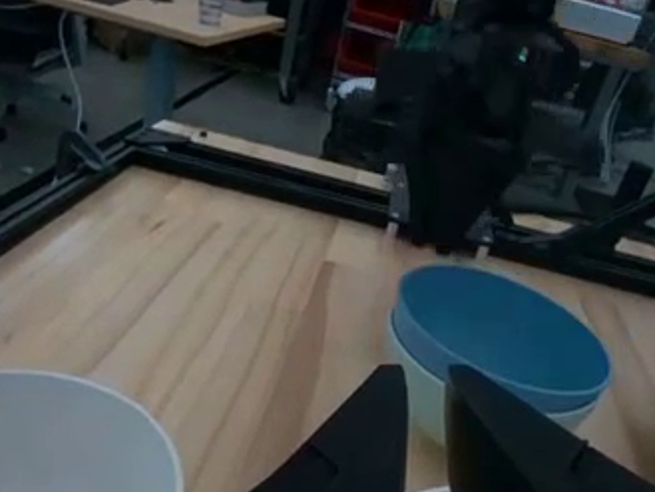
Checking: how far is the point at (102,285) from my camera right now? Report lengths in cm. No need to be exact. 54 centimetres
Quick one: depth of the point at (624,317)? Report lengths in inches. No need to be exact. 27 inches
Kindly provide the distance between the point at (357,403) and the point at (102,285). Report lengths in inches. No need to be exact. 19 inches
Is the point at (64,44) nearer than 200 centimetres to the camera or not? No
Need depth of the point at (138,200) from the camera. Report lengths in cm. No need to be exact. 70 centimetres
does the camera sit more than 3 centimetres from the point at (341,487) Yes
